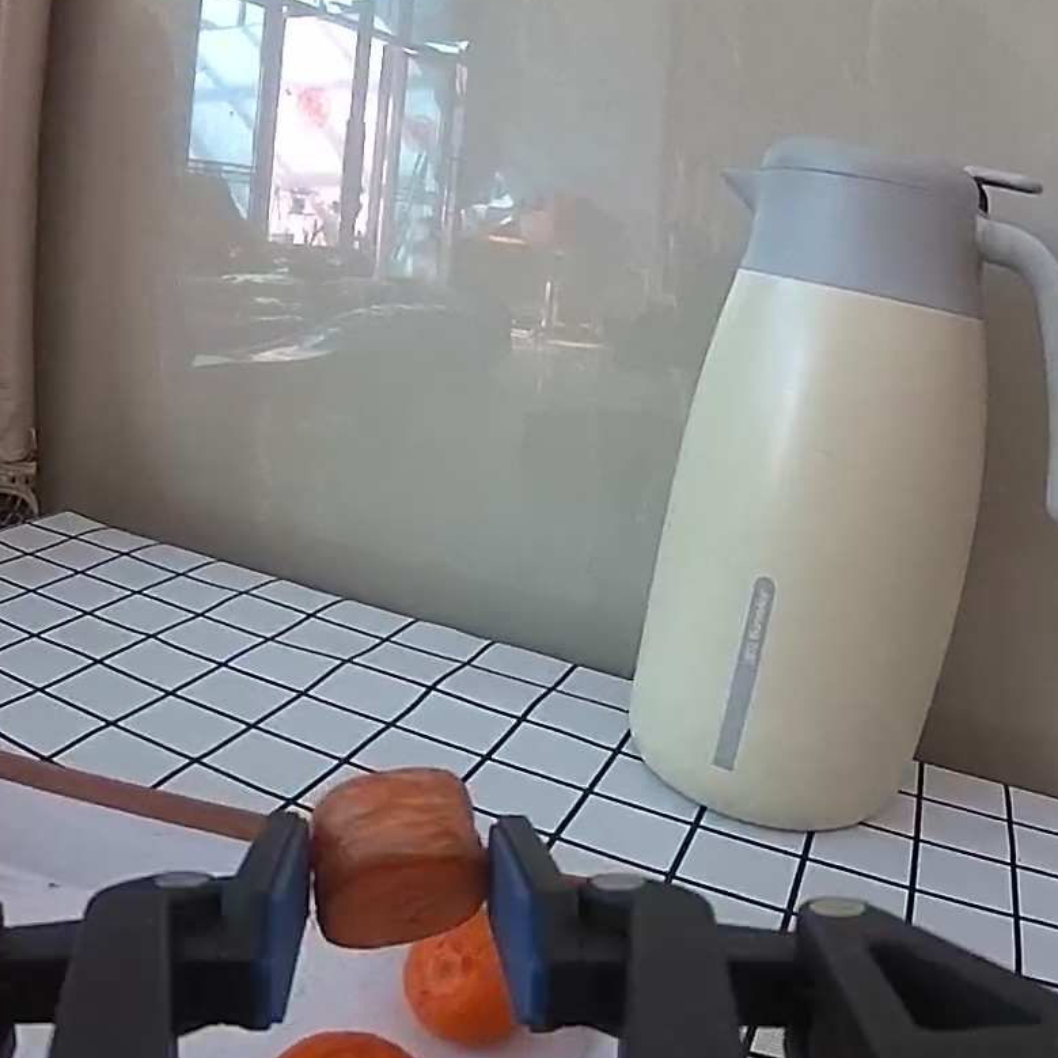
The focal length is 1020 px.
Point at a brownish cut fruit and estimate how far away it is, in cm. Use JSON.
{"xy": [397, 856], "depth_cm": 13.5}
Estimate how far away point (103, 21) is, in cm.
61.0
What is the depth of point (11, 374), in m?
0.681
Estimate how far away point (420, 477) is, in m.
0.586
